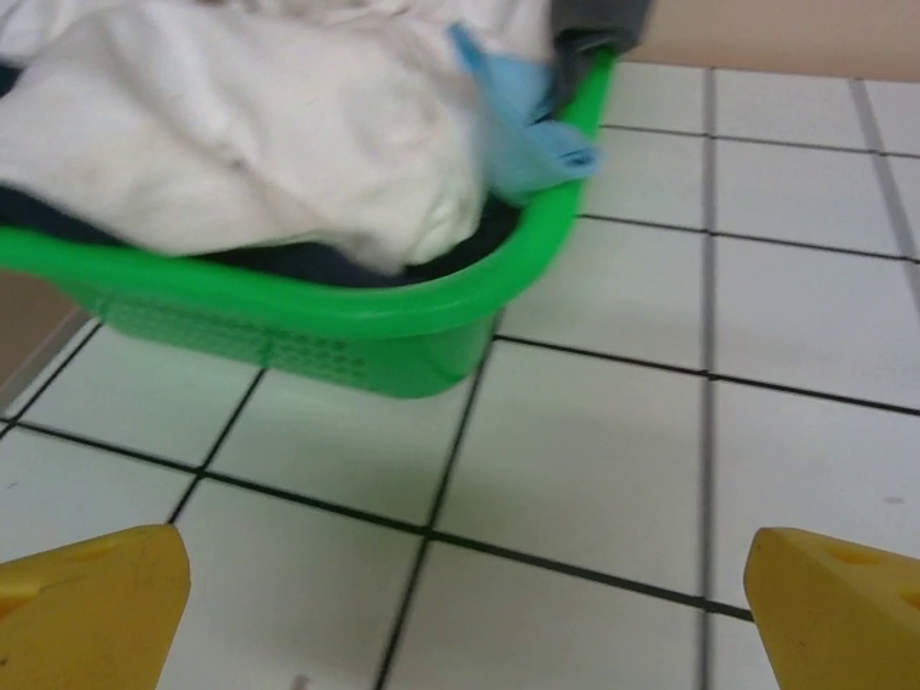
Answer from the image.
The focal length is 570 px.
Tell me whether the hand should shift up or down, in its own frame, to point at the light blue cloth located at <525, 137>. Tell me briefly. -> It's up in the gripper's frame.
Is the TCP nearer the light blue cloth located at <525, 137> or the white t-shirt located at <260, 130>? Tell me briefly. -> The light blue cloth — that one's closer.
